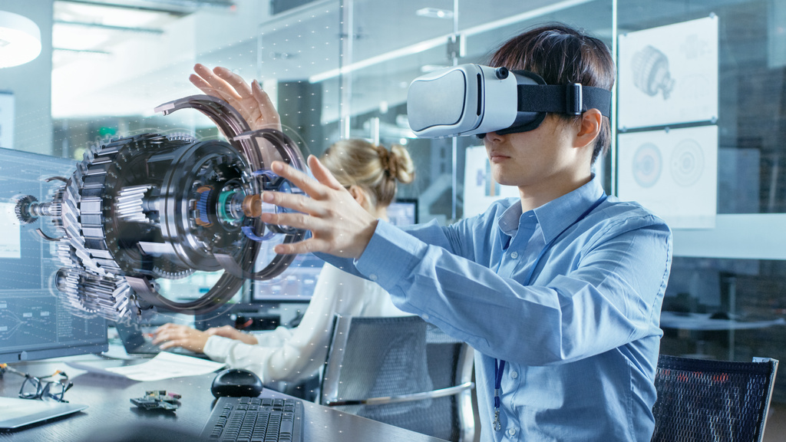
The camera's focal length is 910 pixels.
Can I get the width of the shirt sleeve at column 537, row 310? Tell me briefly.
Answer:
It measures about 15.8 cm.
Compute the depth of the virtual reality headset at column 493, row 100 in camera coordinates. Tell me briefly.
Answer:
Roughly 122.7 cm from the viewpoint.
How long is the white paper on desk at column 157, row 367 in reality? Tell me briefly.
Answer:
Around 30.5 cm, longest side.
